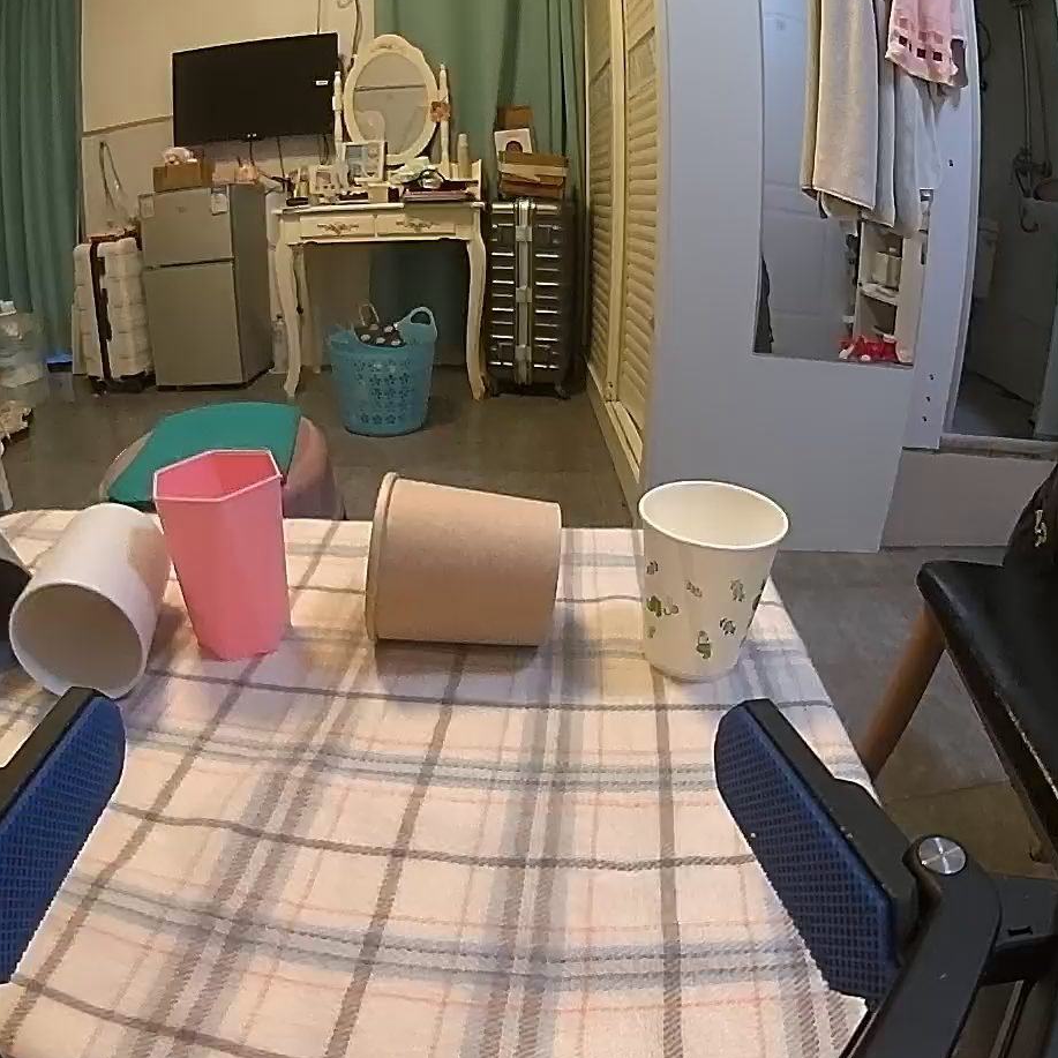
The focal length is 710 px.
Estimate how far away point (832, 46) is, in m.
0.98
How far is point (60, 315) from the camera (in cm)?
313.0
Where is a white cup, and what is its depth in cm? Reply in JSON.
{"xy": [683, 593], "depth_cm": 30.8}
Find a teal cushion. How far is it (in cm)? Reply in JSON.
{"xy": [222, 427], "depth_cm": 83.9}
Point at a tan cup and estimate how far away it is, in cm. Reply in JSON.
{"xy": [458, 568], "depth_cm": 32.7}
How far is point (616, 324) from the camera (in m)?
2.04
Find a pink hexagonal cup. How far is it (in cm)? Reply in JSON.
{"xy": [234, 620], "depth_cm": 34.7}
